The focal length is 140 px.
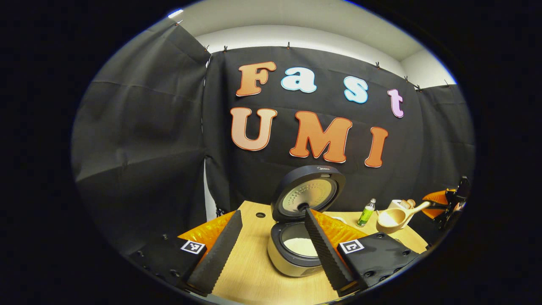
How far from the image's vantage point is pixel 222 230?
97 mm

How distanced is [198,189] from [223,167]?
0.958ft

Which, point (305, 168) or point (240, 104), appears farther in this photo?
point (240, 104)

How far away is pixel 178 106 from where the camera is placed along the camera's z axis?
2.147 feet

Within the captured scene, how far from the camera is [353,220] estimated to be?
644 millimetres

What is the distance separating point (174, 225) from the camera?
0.63 m

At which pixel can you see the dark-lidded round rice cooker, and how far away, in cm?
[299,224], 42.4 cm

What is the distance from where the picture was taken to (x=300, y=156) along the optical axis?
83.4cm

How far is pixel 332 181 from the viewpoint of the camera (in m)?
0.38

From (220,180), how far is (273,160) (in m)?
0.51

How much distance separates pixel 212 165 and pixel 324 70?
1.19 meters

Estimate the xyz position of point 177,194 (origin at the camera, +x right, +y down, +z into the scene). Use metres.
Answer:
(-0.614, 0.295, 0.699)

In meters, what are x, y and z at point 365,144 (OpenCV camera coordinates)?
(0.635, -0.080, 0.744)

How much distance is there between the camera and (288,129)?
2.704 feet

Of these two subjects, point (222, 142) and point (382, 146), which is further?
point (222, 142)

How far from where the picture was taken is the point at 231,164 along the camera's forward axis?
1.04m

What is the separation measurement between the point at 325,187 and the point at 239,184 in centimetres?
77.8

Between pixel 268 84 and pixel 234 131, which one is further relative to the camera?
pixel 234 131
